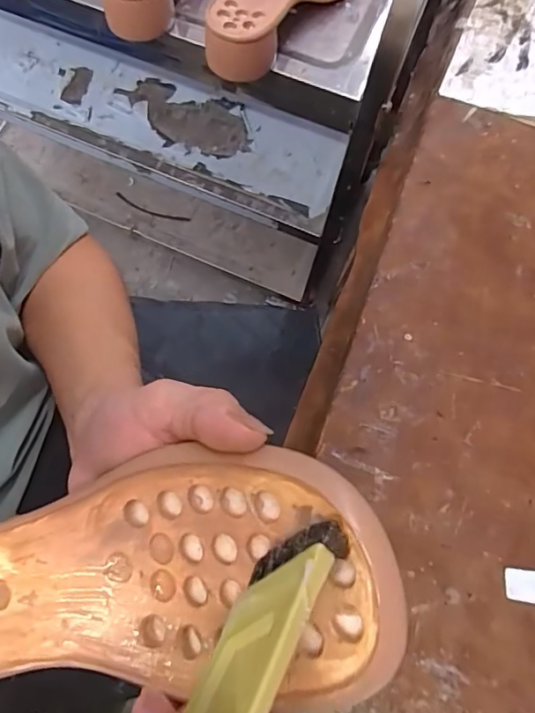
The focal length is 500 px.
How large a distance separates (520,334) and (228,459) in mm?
349

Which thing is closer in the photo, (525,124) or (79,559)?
(79,559)

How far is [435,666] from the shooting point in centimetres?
38.4

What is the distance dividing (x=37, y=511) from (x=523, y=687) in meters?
0.36

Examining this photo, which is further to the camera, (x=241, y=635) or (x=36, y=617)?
(x=36, y=617)

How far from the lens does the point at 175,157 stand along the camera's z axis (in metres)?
0.75

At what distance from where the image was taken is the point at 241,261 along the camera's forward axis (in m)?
1.01

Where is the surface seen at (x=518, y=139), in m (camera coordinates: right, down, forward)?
(0.250, -0.219, 0.493)

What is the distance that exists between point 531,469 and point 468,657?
0.14 meters

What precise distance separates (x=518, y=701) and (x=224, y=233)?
2.818 feet

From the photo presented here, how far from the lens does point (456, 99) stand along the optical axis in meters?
0.50

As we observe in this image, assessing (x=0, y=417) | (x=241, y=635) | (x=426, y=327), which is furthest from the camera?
(x=426, y=327)

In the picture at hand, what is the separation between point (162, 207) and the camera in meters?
1.06

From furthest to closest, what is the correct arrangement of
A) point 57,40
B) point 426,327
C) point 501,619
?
point 57,40
point 426,327
point 501,619

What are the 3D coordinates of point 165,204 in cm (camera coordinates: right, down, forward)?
(-22.5, -33.9, 106.7)

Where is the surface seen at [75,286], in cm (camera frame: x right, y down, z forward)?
(-13.6, -5.1, 34.7)

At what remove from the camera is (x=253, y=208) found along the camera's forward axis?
0.74m

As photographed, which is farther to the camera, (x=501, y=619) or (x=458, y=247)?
(x=458, y=247)

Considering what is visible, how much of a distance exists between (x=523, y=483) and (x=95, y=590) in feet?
1.10

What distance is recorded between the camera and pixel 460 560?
0.40m

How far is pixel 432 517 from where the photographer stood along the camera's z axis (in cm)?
40.8

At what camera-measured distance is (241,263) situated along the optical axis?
39.84 inches

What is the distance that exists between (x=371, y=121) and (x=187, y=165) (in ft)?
1.20
